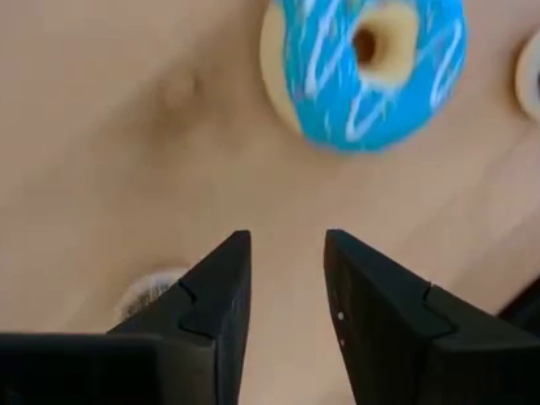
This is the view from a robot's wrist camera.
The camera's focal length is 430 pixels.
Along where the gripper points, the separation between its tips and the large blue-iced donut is 7.6 centimetres.
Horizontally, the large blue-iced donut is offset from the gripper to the right.
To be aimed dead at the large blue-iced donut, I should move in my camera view up.
